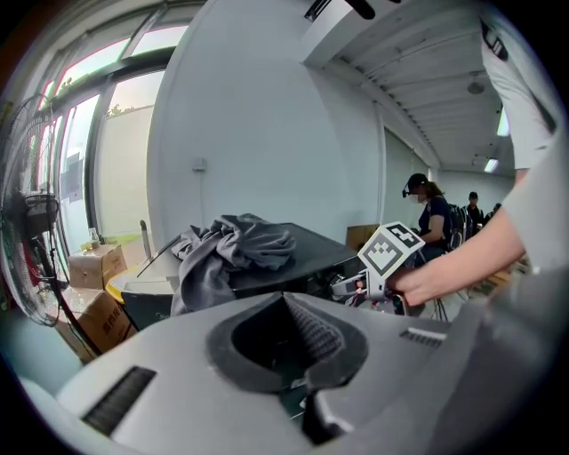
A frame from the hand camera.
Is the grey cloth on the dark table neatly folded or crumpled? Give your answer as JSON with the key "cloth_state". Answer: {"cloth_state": "crumpled"}
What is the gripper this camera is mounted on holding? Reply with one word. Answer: Nothing
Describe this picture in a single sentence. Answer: A fisheye view of a bright room with white walls shows a rumpled grey cloth on a dark table, a standing fan and cardboard boxes by a window on the left, and on the right an arm near a device with a black-and-white marker cube, with people in the background.
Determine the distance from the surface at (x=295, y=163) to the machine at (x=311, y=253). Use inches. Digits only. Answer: 32.0
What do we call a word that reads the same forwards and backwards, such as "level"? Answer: A word that reads the same in both directions is called a palindrome.
